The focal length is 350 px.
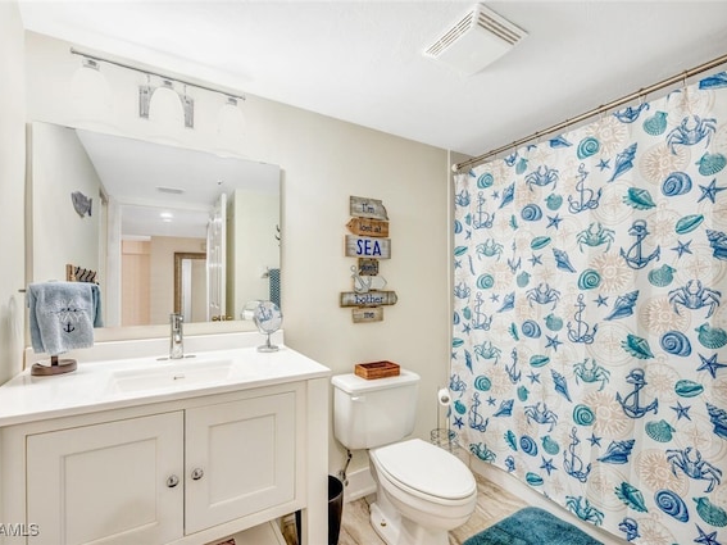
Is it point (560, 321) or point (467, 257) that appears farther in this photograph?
point (467, 257)

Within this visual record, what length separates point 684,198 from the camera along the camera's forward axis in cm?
139

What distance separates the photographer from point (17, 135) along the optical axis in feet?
4.12

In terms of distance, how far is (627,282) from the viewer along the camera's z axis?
5.08 feet

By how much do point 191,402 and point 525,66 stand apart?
188 centimetres

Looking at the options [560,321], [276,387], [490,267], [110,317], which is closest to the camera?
[276,387]

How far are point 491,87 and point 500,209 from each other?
694 mm

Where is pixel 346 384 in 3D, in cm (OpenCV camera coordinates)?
(-9, 59, 186)

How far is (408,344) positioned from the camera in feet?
7.67

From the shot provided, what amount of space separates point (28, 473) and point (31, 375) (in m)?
0.45

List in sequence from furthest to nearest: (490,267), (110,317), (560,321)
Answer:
(490,267)
(560,321)
(110,317)

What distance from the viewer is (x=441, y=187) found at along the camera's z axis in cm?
251

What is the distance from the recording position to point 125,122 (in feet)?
4.95

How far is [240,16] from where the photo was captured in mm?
1268

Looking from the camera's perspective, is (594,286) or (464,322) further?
(464,322)

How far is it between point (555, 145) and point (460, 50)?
768 mm

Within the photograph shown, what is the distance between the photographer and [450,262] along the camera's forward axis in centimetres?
253

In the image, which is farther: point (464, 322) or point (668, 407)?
point (464, 322)

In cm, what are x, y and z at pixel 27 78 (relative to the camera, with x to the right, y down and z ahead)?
(-130, -75, 134)

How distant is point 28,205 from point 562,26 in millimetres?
2139

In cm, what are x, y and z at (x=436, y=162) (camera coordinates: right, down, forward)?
(52, -78, 250)

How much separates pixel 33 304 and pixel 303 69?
1.39 m

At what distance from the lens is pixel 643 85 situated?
5.59 feet
